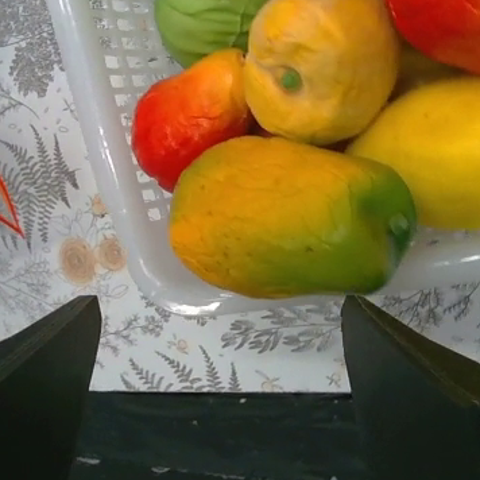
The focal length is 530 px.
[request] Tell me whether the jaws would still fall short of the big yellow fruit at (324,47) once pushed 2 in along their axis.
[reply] yep
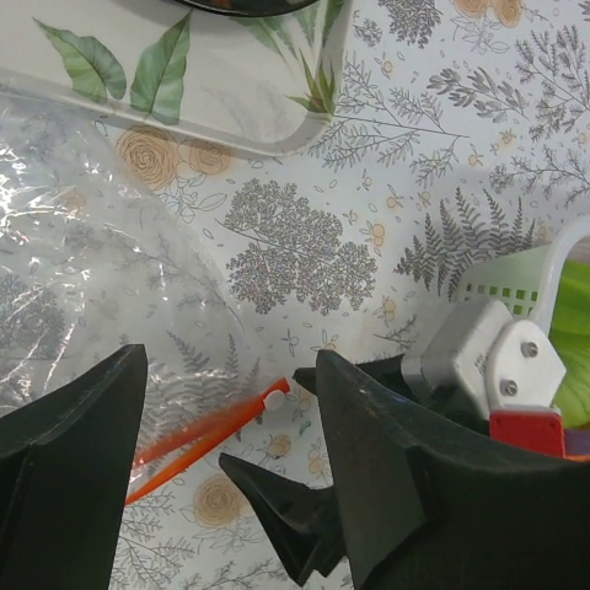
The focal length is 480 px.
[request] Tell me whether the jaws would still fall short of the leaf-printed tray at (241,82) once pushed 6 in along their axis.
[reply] yep
